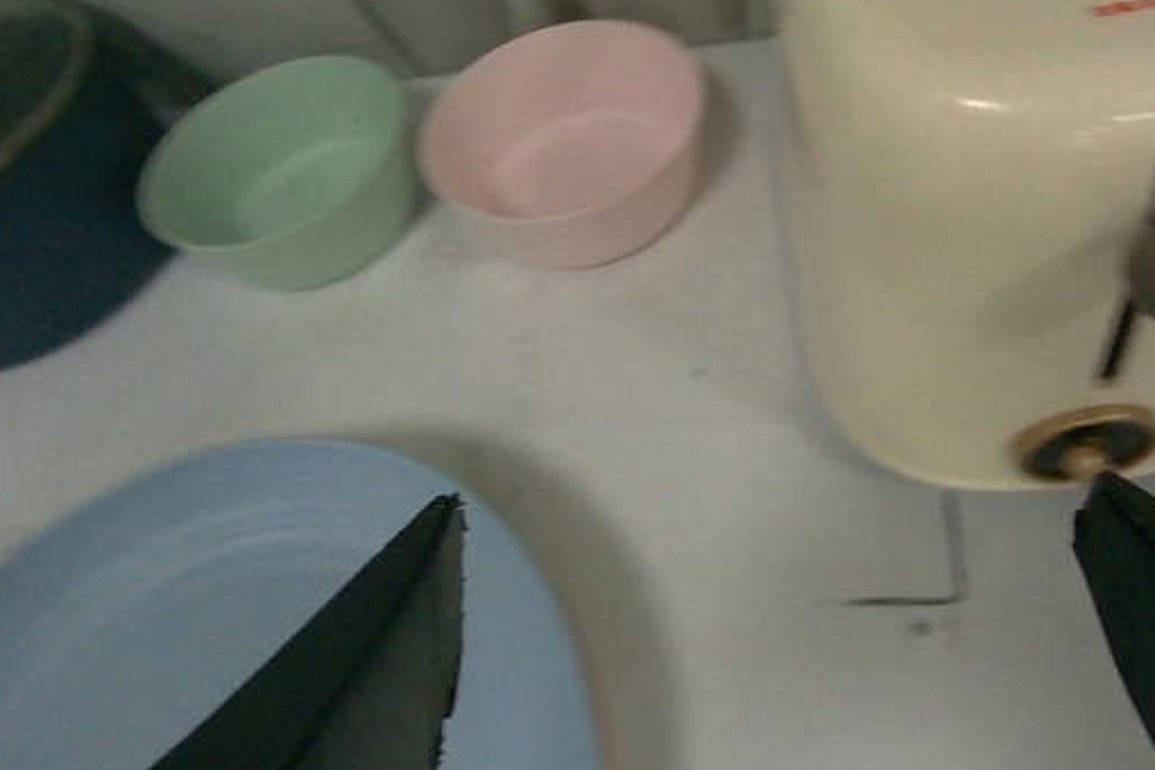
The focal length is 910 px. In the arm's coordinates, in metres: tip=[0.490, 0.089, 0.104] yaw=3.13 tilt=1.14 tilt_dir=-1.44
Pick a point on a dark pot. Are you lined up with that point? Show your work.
Dark pot: at (48, 132)
Going straight down, the gripper lands at: (863, 739)
Offset right in the image ~ -0.280 m
Offset up in the image ~ 0.209 m
Image right, in the arm's axes = (cos(yaw), sin(yaw)) = (cos(3.13), sin(3.13)) = (-1.000, 0.012)
Image up, in the arm's axes = (-sin(yaw), cos(yaw)) = (-0.012, -1.000)
Move = offset right * image right + offset up * image up = -0.280 * (-1.000, 0.012) + 0.209 * (-0.012, -1.000) = (0.277, -0.212) m
New position = tip + move = (0.490, 0.089) + (0.277, -0.212) = (0.767, -0.123) m
Length of the move = sqrt(0.277**2 + (-0.212)**2) = 0.349 m
Lined up (within 0.02 m)? 0.349 >= 0.02, so no
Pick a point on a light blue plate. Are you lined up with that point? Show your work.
Light blue plate: at (118, 630)
Going straight down, the gripper lands at: (863, 739)
Offset right in the image ~ -0.237 m
Offset up in the image ~ 0.036 m
Image right, in the arm's axes = (cos(yaw), sin(yaw)) = (cos(3.13), sin(3.13)) = (-1.000, 0.012)
Image up, in the arm's axes = (-sin(yaw), cos(yaw)) = (-0.012, -1.000)
Move = offset right * image right + offset up * image up = -0.237 * (-1.000, 0.012) + 0.036 * (-0.012, -1.000) = (0.237, -0.039) m
New position = tip + move = (0.490, 0.089) + (0.237, -0.039) = (0.727, 0.050) m
Length of the move = sqrt(0.237**2 + (-0.039)**2) = 0.240 m
Lined up (within 0.02 m)? 0.240 >= 0.02, so no
